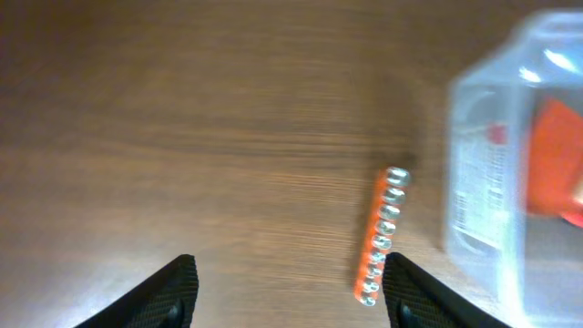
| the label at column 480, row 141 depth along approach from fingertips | 155 mm |
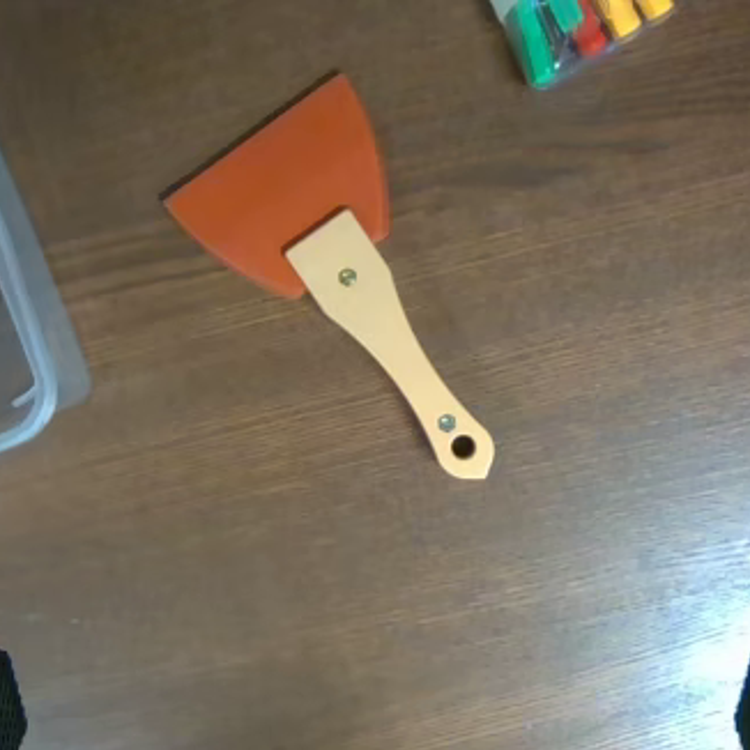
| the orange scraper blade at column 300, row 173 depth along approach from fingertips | 270 mm |
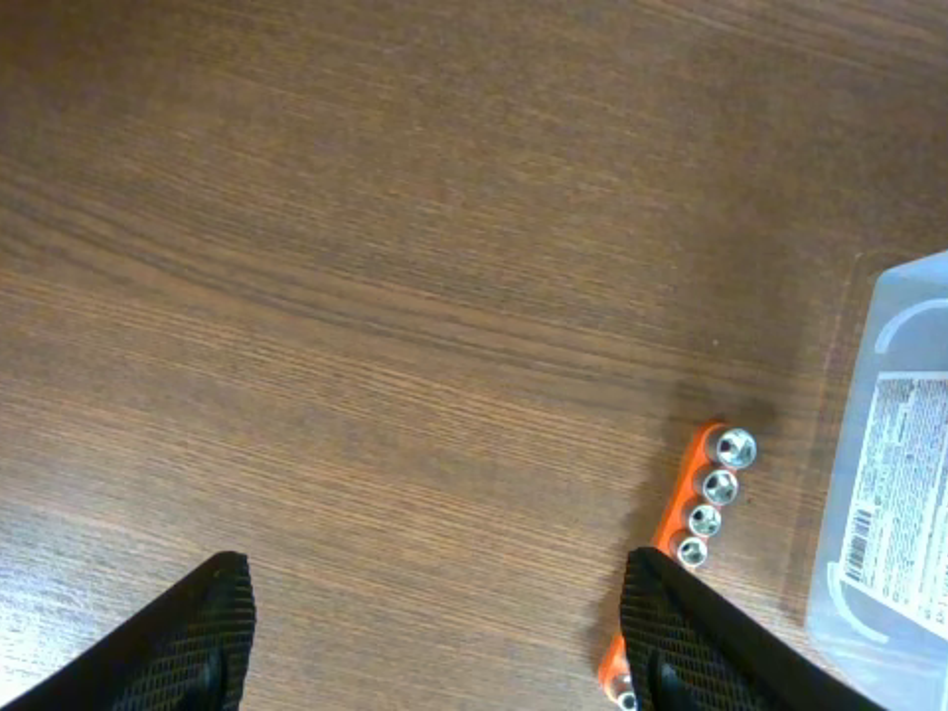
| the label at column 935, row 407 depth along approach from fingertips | 135 mm |
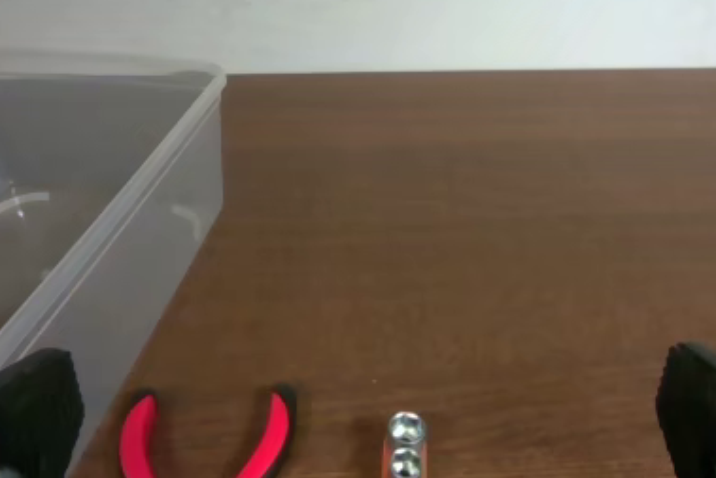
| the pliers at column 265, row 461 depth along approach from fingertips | 100 mm |
